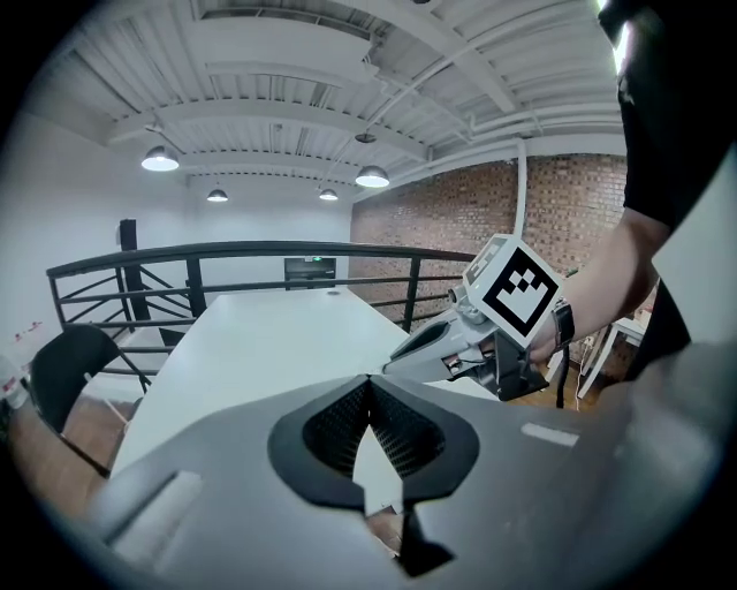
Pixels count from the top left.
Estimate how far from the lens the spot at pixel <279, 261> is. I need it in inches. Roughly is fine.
204 inches.
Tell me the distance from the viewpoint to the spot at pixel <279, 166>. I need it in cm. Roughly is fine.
319 centimetres.
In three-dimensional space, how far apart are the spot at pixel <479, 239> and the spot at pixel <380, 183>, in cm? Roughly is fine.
170 centimetres.
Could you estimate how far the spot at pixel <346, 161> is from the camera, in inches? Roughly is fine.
149 inches.
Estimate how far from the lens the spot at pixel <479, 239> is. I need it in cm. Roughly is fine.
223 centimetres.
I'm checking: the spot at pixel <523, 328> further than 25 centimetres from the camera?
Nope.
